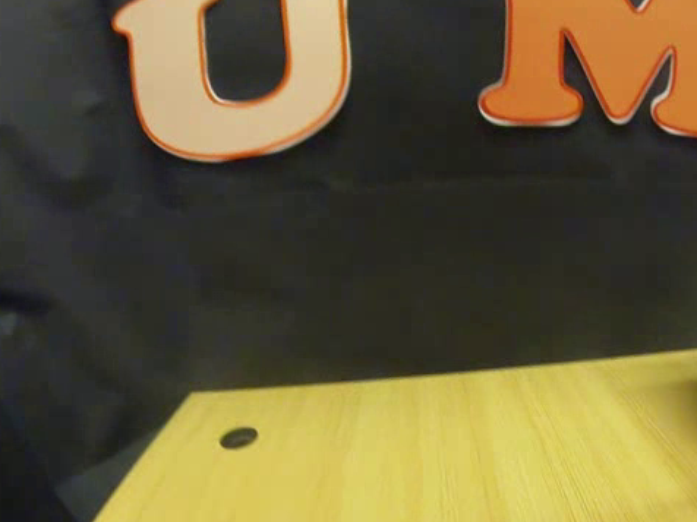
the wooden table at pixel column 447, row 480 compared to the point at column 120, row 470, nearer - The wooden table at pixel column 447, row 480.
the point at column 268, row 119 camera range - 0.50 m.
nearest pick (the point at column 110, row 258, the point at column 696, row 451) - The point at column 696, row 451.
the wooden table at pixel column 447, row 480–the point at column 502, row 445 distance - 0.08 m.
